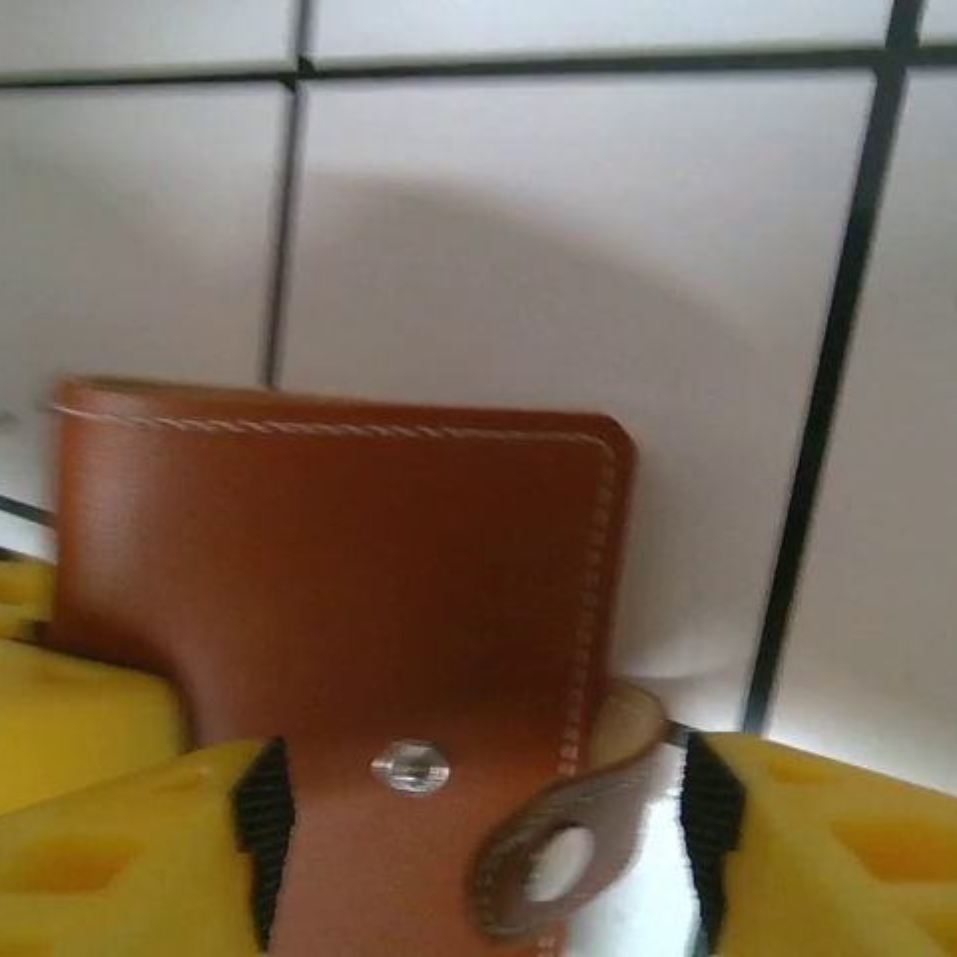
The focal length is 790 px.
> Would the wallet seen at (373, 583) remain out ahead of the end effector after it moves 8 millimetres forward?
yes
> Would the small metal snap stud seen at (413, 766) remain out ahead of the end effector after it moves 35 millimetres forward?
no
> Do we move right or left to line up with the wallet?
left
